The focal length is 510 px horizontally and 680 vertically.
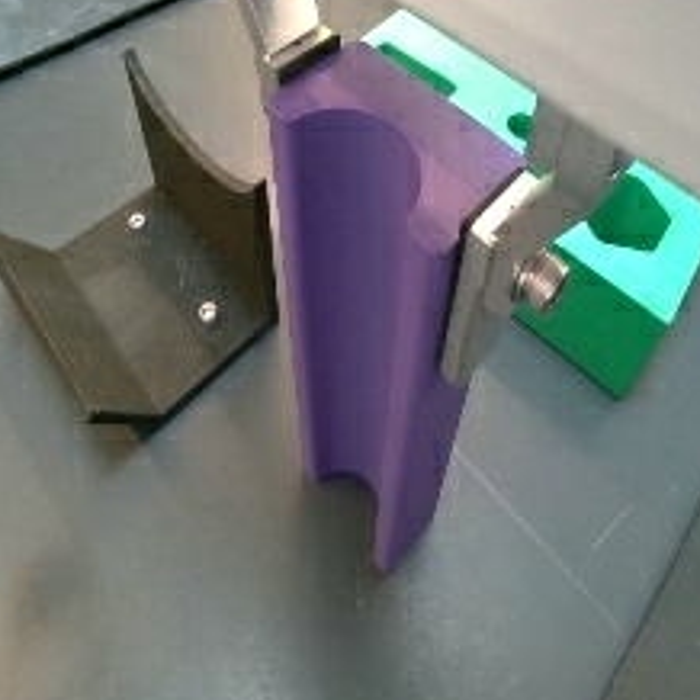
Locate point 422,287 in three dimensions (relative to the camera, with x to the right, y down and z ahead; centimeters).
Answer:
(1.7, -1.1, 12.2)

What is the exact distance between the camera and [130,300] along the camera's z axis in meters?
0.284

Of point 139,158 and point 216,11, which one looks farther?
point 216,11

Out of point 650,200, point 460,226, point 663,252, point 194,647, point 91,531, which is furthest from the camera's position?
point 650,200

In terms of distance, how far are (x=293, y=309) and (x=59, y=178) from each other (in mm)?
257

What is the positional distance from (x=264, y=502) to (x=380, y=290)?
10.9 cm

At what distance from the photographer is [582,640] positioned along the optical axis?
214 mm

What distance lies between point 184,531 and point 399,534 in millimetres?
101

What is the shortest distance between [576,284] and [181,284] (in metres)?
0.216

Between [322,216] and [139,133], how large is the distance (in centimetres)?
27.1

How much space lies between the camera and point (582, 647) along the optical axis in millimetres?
213

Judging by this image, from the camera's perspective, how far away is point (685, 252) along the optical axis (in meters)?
0.257

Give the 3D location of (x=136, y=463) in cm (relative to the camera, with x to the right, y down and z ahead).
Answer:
(-10.5, 4.2, 24.5)

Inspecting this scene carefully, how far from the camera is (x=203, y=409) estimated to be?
0.857 feet

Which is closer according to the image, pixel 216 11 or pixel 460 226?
pixel 460 226

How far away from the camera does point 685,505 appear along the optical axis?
24.6 cm

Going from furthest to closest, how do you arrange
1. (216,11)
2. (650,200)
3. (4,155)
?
1. (216,11)
2. (4,155)
3. (650,200)

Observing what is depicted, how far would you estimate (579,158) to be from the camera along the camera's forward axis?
9.2 cm

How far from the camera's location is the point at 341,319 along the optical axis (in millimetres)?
181

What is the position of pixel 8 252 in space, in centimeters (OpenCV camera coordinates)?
(-18.0, -3.9, 26.2)

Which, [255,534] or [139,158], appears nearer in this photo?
[255,534]

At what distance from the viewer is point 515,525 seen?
238mm
